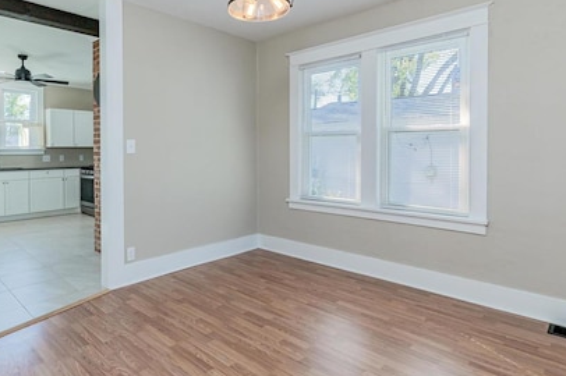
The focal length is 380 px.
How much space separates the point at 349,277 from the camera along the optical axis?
381 centimetres

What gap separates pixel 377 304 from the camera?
3.21 m

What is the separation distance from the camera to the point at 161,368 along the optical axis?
212 cm

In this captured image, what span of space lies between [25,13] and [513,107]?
416 cm

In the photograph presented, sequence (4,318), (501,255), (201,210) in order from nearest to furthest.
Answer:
(4,318)
(501,255)
(201,210)

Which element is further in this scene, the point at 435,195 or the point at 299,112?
the point at 299,112

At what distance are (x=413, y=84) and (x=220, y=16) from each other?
1.97m

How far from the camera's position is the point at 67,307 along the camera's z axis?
110 inches

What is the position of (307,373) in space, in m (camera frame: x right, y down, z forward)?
(0.11, 1.02, 2.18)

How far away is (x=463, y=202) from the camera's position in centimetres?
338

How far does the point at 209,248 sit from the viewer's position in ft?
13.8

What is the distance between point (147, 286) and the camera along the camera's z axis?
3352 millimetres

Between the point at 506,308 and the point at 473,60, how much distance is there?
1.93 m

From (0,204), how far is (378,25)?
634 cm

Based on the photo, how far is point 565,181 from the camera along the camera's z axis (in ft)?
9.63

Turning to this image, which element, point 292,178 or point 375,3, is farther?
point 292,178

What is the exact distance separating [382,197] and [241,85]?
2076 millimetres

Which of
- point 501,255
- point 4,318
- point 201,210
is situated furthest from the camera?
point 201,210

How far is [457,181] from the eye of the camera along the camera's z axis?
340 cm

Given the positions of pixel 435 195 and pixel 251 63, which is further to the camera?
pixel 251 63

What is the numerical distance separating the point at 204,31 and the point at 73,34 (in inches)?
62.6

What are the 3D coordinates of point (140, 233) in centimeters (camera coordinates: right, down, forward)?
(-139, 43, 347)

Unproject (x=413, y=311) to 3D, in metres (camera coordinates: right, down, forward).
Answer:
(0.96, 0.93, 3.10)
